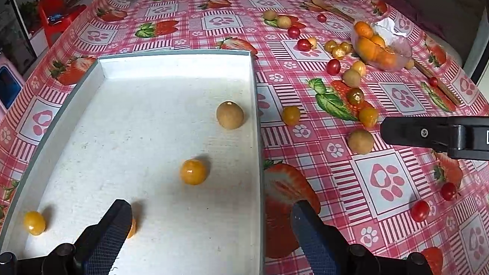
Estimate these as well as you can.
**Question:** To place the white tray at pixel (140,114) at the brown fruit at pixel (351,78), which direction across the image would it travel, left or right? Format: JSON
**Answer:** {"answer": "right"}

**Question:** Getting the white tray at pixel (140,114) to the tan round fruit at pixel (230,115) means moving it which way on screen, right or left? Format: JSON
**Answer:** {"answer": "right"}

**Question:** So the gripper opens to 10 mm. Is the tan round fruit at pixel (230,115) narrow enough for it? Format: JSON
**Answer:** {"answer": false}

